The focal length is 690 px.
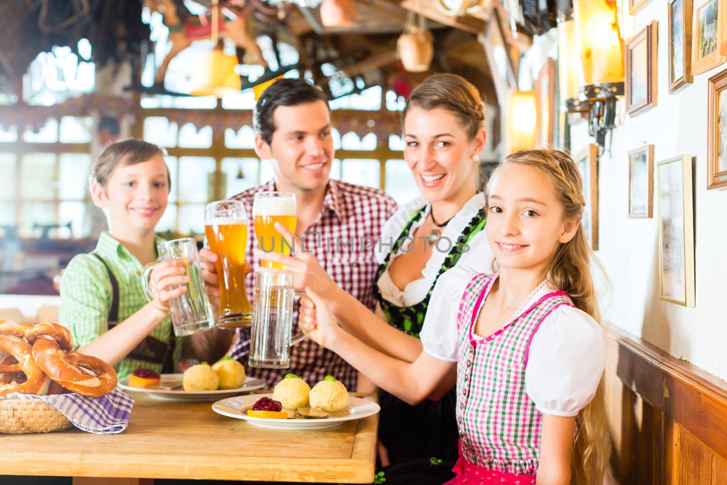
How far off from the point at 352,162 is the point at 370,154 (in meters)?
0.27

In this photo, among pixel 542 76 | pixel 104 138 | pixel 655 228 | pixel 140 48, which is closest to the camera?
pixel 655 228

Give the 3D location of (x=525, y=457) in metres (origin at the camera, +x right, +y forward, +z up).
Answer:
(0.34, 1.44, -0.45)

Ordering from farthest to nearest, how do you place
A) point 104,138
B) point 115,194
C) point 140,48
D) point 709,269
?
point 104,138 → point 140,48 → point 115,194 → point 709,269

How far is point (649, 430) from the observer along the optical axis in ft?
5.33

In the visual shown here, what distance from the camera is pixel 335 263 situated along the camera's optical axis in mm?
2271

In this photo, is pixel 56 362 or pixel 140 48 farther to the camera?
pixel 140 48

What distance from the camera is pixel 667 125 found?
158 centimetres

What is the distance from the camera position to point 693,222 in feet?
4.55

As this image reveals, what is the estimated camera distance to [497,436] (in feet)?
4.78

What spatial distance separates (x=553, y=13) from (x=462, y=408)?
158cm

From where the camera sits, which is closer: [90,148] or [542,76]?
[542,76]

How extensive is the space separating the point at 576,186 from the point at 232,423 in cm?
90

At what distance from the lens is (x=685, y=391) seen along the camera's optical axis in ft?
4.40

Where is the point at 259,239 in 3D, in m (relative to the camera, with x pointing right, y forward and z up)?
(-0.25, 1.67, 0.01)

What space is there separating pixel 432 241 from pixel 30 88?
882 centimetres

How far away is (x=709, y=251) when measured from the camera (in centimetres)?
130

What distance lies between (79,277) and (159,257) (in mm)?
458

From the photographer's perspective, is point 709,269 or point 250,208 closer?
point 709,269

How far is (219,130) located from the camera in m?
9.21

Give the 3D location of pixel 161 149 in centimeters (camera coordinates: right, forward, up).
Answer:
(-64, 218, 29)

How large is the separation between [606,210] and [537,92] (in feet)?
6.24

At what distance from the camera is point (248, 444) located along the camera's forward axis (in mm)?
1306
